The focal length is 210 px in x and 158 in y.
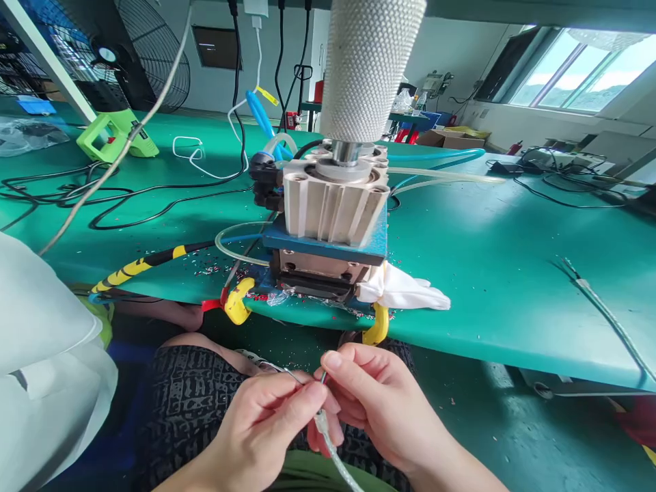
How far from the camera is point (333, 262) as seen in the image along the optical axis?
180 mm

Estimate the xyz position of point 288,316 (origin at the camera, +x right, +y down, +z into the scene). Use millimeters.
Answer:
(-48, 112, 257)

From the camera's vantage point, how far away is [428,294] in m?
0.220

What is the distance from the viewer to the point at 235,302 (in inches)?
9.15

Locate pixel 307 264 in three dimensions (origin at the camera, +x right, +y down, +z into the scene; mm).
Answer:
(-18, 22, 187)

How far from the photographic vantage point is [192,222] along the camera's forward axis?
37.2cm

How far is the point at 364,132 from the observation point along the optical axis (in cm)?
9.6

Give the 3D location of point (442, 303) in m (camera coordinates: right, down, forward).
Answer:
(0.121, 0.081, 0.233)

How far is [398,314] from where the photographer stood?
0.267 metres

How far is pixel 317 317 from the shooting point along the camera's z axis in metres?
0.256

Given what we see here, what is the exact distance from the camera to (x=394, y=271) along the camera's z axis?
0.221 meters

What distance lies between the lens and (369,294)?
0.203 meters
